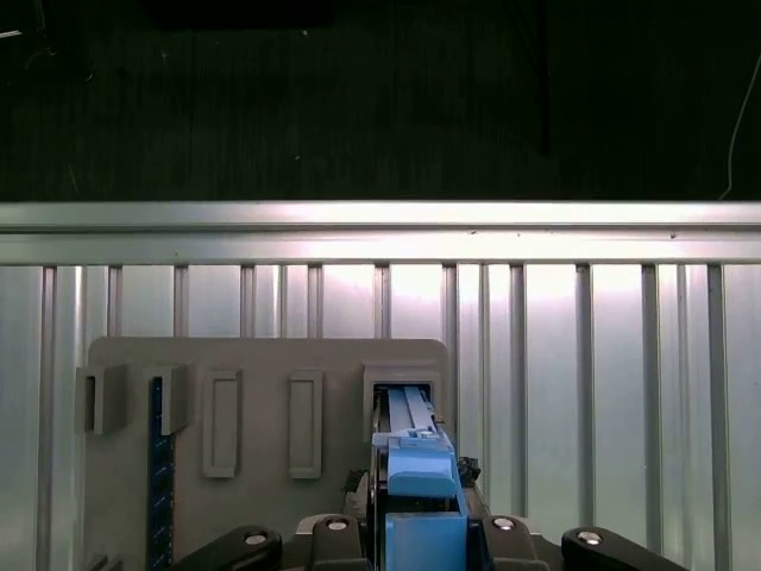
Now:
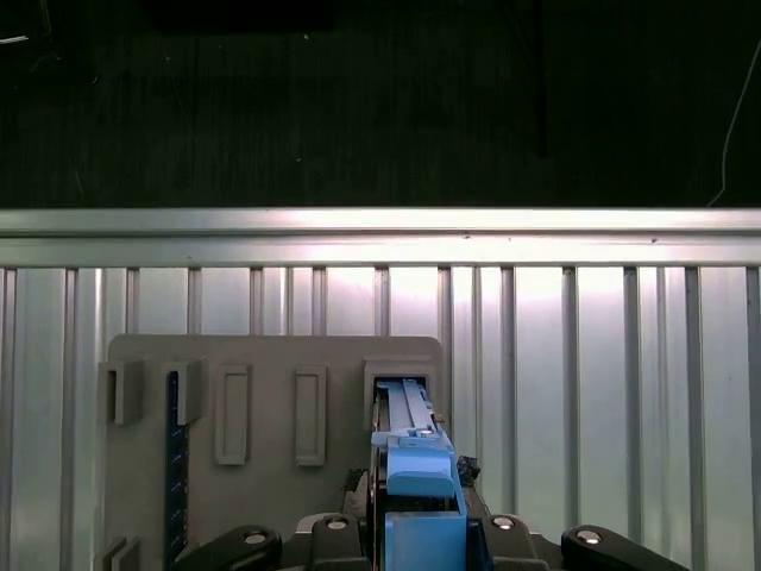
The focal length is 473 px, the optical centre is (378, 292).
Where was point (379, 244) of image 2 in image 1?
[380, 240]
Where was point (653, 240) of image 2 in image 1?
[672, 236]
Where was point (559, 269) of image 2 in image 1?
[572, 266]
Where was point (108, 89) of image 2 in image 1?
[104, 87]
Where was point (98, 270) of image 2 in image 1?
[78, 268]
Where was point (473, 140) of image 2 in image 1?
[475, 138]
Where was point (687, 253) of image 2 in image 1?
[709, 250]
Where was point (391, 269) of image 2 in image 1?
[392, 267]
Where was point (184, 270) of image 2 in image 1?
[171, 268]
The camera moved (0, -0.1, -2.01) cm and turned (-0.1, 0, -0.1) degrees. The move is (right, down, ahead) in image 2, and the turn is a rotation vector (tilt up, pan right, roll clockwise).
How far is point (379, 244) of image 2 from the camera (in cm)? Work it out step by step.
Same point in image 1: (380, 240)
Lens distortion: small
With the camera's turn undone = (380, 240) rotated by (0.1, 0, 0.1) degrees = (380, 239)
Shift in y = 239 - 244 = -5 px, too small to triangulate
Depth ~ 29.9 cm
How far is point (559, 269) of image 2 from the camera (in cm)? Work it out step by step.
Same point in image 1: (572, 266)
Lens distortion: small
With the camera's turn undone = (572, 266) rotated by (0.1, 0, 0.1) degrees = (572, 266)
Shift in x = 572 - 559 = 13 px
Pixels from centre = 572 - 378 = 194 px
Depth = (focal length * move right - pixels from centre * move ahead) / shift = (473 * 0 - 194 * (-2.01)) / 13 = (0 - (-389.94)) / 13 = 389.94 / 13 = 30.0 cm
